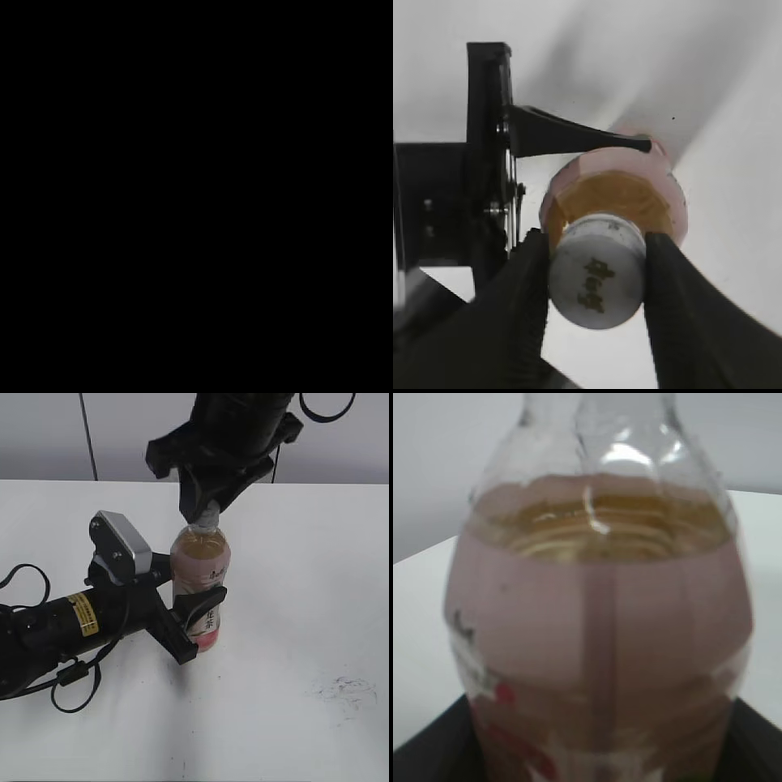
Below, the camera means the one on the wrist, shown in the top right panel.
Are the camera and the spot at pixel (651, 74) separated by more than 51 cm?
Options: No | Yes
No
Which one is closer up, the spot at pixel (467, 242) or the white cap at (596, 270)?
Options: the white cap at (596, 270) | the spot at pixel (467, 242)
the white cap at (596, 270)
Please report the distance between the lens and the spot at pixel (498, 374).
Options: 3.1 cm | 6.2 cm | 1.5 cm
6.2 cm
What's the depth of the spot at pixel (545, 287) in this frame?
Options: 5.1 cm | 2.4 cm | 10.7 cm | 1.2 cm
10.7 cm
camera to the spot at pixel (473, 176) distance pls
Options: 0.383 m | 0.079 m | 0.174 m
0.174 m
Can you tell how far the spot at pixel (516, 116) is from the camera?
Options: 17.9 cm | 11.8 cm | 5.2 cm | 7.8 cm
17.9 cm
